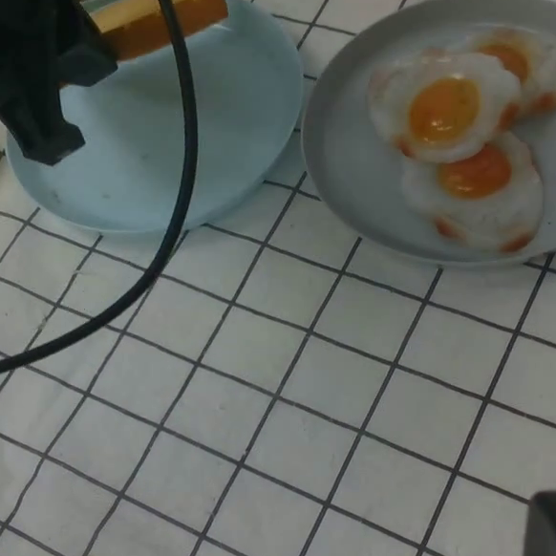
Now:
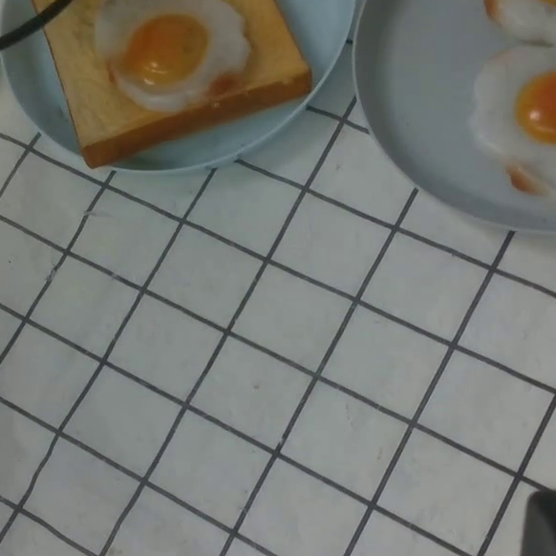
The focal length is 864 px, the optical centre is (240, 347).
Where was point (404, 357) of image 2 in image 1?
[352, 377]
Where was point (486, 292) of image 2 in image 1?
[421, 320]
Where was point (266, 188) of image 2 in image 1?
[230, 245]
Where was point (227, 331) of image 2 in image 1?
[197, 363]
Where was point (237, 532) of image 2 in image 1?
[205, 535]
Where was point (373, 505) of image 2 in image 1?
[327, 504]
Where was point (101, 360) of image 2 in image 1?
[85, 393]
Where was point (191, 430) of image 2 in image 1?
[164, 448]
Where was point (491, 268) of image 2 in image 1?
[424, 301]
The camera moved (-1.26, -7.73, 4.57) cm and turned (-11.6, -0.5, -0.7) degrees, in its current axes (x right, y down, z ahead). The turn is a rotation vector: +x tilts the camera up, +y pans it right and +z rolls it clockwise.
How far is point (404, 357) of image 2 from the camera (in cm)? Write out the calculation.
In image 1: (352, 377)
Lens distortion: small
Without the rotation = (352, 377) rotated by (11.6, 0.5, 0.7) degrees = (362, 202)
Disparity in y = 202 - 357 = -155 px
Pixels from centre = 202 - 347 = -145 px
Depth = (focal length * move down - pixels from centre * move ahead) / disparity = (864 * (-7.73) - (-145) * 4.57) / (-155) = (-6678.72 - (-662.65)) / (-155) = -6016.07 / (-155) = 38.8 cm
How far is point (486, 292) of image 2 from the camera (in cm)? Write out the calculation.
In image 1: (421, 320)
Lens distortion: small
Without the rotation = (421, 320) rotated by (11.6, 0.5, 0.7) degrees = (435, 143)
Disparity in y = 143 - 292 = -149 px
Pixels from centre = 143 - 347 = -204 px
Depth = (focal length * move down - pixels from centre * move ahead) / disparity = (864 * (-7.73) - (-204) * 4.57) / (-149) = (-6678.72 - (-932.28)) / (-149) = -5746.44 / (-149) = 38.6 cm
